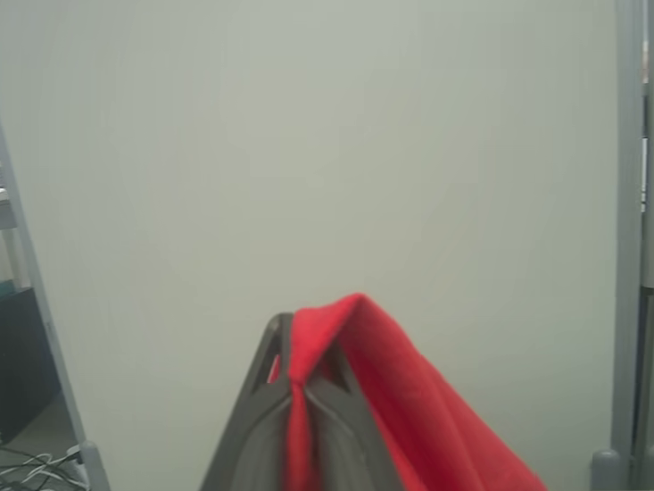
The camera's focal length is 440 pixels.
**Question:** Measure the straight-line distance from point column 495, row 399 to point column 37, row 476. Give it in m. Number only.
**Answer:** 1.27

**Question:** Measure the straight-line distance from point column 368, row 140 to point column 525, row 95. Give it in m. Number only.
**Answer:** 0.21

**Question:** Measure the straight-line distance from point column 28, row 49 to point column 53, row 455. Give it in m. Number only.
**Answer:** 1.15

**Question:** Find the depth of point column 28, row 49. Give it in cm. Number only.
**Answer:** 73

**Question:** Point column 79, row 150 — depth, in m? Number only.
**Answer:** 0.74

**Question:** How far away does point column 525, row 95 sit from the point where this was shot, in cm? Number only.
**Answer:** 61

